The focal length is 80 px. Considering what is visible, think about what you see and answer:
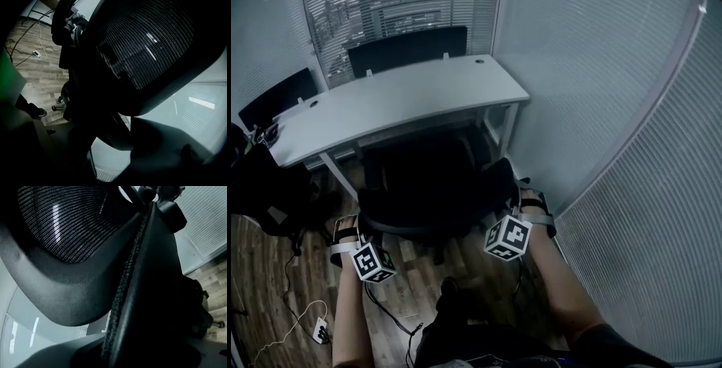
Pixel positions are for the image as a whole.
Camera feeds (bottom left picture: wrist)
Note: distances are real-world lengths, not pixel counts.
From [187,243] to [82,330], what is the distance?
173.0 centimetres

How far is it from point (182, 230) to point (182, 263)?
0.43m

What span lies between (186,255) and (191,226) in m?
0.35

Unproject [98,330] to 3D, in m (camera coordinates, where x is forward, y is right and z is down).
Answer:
(0.978, -0.249, 0.722)

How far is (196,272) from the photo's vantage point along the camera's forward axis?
716 millimetres

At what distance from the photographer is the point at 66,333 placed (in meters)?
0.93

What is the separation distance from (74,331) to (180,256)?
1738mm

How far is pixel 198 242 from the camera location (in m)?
0.54

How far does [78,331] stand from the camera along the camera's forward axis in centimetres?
97.0

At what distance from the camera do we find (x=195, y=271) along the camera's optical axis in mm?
740

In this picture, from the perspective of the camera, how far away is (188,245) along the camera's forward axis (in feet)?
2.07

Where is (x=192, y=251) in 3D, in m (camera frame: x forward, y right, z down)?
(0.639, 0.880, -0.352)

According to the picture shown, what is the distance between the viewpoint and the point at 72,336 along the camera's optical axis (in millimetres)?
925

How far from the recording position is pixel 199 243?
544 millimetres
